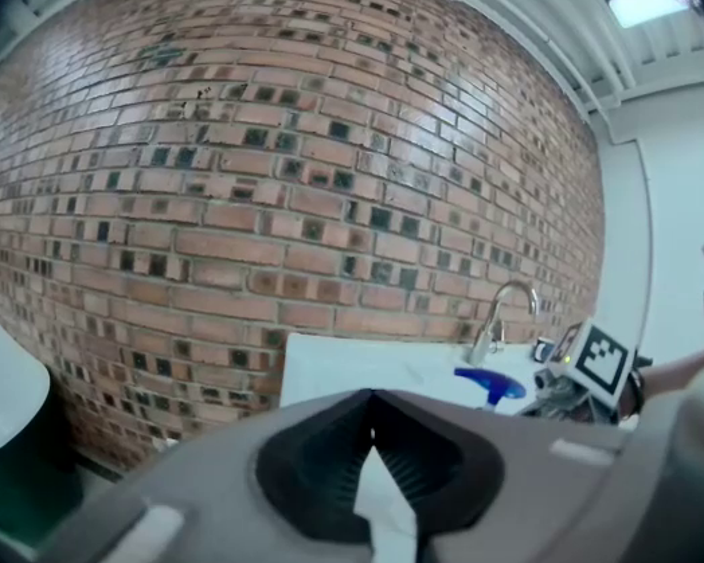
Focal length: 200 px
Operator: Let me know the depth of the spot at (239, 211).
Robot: Approximately 38.5 cm
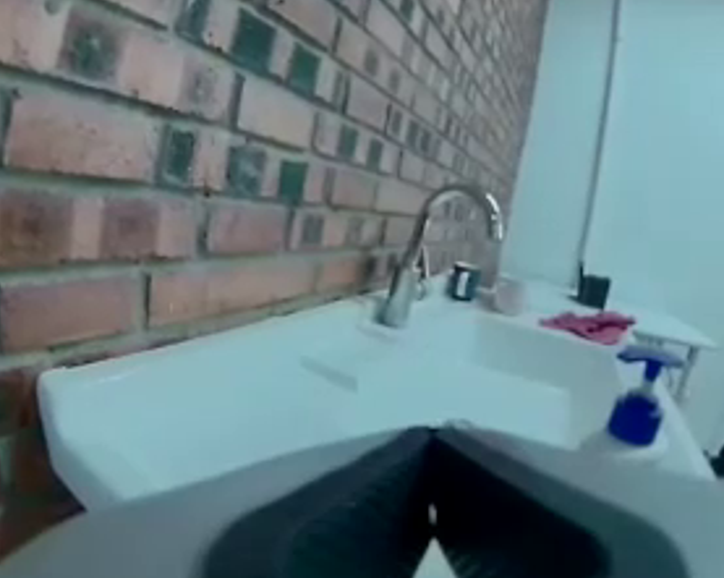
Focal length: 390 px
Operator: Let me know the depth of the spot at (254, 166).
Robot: Approximately 38.5 cm
